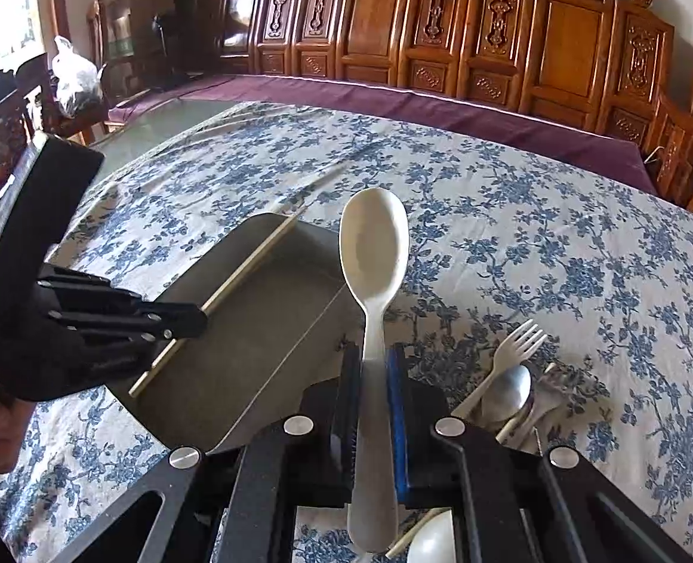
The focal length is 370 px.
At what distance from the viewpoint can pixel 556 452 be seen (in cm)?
6.6

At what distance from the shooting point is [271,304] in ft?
1.05

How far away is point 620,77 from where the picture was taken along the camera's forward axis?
0.77 metres

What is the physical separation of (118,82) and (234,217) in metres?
1.55

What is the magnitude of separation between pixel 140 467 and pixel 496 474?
25.5 cm

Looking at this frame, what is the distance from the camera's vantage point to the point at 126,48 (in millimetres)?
1346

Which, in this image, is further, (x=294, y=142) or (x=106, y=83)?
(x=106, y=83)

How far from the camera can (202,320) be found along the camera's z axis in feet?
0.77

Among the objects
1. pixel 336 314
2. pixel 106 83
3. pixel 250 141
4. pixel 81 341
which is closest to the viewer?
pixel 81 341

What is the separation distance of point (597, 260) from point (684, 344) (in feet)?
0.47

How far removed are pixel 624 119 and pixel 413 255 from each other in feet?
3.42

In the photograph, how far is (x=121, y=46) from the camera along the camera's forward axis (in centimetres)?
134.8

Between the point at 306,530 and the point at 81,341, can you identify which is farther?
the point at 306,530

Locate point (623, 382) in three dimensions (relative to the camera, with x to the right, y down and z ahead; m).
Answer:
(0.232, 0.090, 0.238)

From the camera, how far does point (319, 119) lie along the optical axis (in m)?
0.64

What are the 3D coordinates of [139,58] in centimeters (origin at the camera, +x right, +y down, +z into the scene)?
(-103.4, -106.0, 133.8)

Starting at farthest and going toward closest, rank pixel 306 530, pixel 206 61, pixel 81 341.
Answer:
pixel 206 61
pixel 306 530
pixel 81 341

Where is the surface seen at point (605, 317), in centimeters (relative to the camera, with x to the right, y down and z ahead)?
(24.6, 3.8, 28.7)

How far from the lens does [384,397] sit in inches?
4.45

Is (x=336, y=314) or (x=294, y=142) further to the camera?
(x=294, y=142)

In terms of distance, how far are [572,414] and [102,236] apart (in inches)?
21.90

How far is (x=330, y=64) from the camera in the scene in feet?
4.15

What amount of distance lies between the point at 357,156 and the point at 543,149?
22.46 inches
